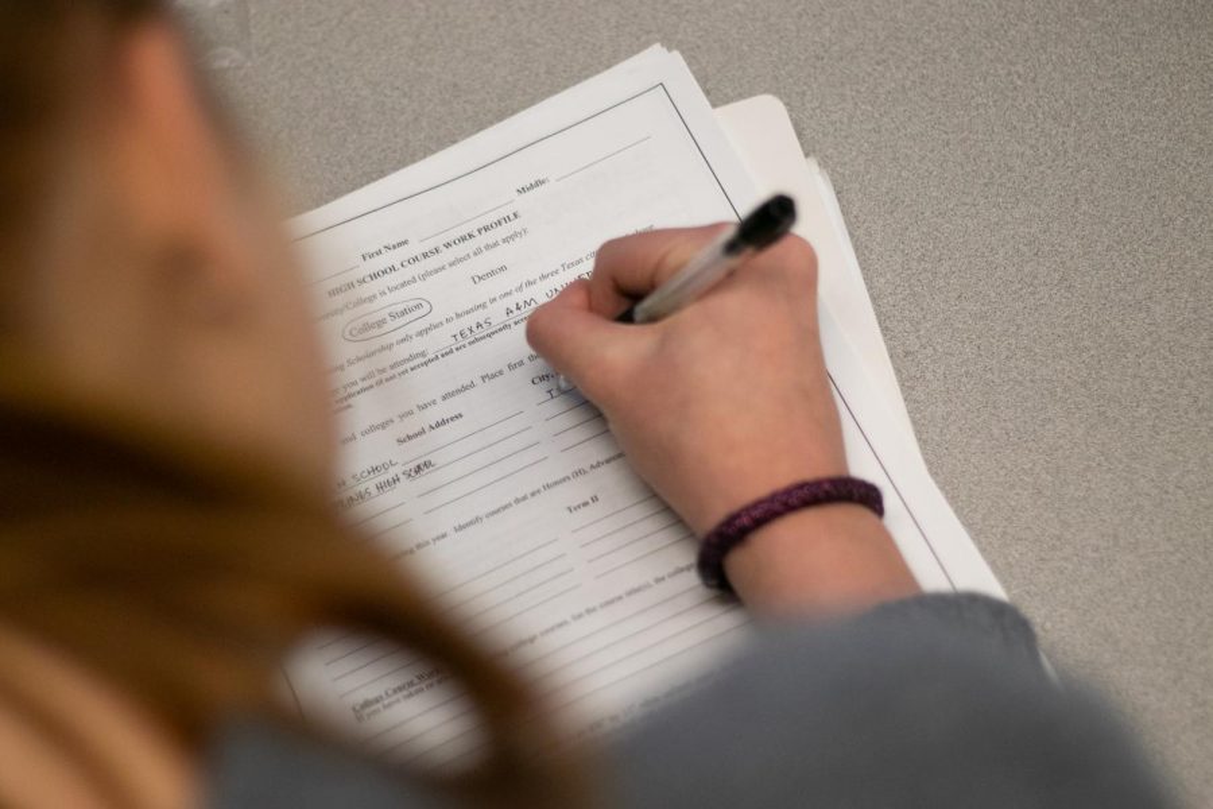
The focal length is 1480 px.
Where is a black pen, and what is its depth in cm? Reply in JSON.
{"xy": [716, 260], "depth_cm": 49.7}
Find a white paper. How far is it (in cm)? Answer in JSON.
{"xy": [527, 437], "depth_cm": 53.9}
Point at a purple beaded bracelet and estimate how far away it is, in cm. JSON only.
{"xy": [775, 511], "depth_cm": 48.2}
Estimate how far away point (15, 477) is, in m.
0.351
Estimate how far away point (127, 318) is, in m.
0.371
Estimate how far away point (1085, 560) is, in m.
0.512
